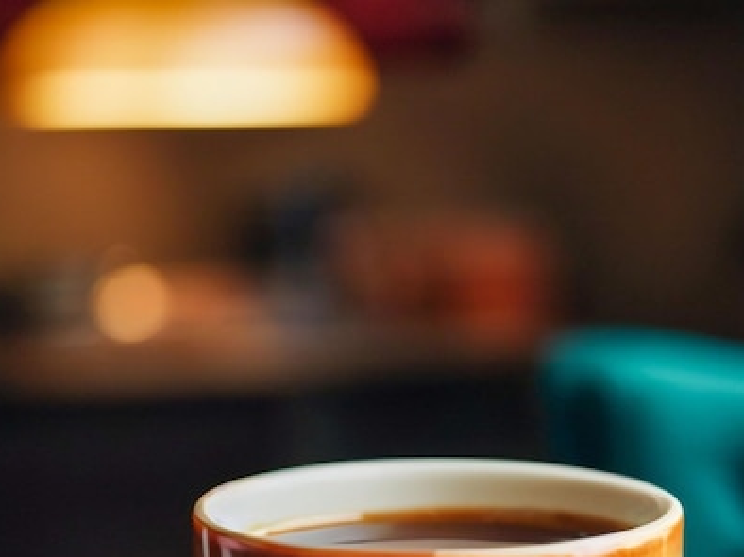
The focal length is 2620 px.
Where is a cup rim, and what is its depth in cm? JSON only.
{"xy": [457, 472], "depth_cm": 45.5}
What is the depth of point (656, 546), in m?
0.409
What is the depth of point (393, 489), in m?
0.454
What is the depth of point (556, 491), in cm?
45.3
